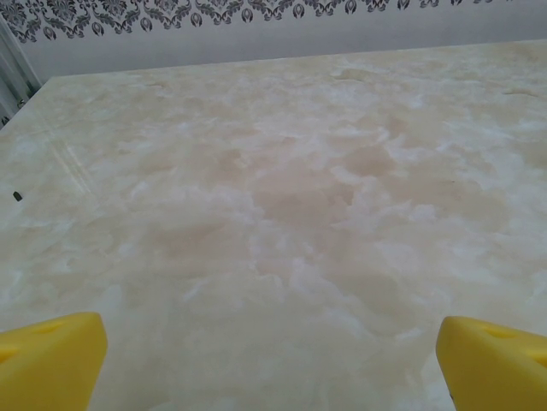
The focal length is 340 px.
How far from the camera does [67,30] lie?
418 mm

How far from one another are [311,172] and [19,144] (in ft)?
0.95

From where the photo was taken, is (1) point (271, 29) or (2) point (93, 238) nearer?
(2) point (93, 238)

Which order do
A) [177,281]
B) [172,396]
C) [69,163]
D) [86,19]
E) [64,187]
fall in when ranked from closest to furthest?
[172,396] → [177,281] → [64,187] → [69,163] → [86,19]

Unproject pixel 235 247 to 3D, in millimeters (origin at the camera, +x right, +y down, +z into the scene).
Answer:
(-21, 26, 219)

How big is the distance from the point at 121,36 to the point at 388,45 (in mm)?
345

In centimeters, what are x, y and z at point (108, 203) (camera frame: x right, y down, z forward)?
(-12.3, -0.4, 25.8)

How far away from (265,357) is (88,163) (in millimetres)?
233

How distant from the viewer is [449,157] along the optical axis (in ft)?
0.86

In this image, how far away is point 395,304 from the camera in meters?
0.18

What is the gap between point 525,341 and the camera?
7.4 cm

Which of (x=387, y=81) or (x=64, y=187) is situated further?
(x=387, y=81)

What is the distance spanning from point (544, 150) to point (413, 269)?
166mm

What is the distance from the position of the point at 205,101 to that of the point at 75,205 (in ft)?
0.55

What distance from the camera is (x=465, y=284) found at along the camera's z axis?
18.8 cm

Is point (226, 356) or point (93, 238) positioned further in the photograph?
point (93, 238)

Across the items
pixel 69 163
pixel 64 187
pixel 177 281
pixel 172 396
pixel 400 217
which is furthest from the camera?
pixel 69 163

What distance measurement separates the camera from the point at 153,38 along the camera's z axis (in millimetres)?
428

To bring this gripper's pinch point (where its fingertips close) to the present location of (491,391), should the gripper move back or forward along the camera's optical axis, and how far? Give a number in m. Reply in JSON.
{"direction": "back", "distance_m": 0.021}

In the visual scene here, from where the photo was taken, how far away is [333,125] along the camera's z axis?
0.30 meters

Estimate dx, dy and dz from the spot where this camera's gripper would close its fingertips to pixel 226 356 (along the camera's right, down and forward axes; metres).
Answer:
(-0.022, 0.042, 0.078)

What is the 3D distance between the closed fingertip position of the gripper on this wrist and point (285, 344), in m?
0.09

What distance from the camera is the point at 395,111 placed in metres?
0.31

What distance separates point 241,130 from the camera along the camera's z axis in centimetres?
31.1

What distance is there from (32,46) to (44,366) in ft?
1.65

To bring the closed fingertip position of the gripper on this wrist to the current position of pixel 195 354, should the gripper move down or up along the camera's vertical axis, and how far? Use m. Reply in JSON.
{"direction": "down", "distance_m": 0.041}

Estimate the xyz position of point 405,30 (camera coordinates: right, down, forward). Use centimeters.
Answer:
(17.6, -22.8, 42.7)
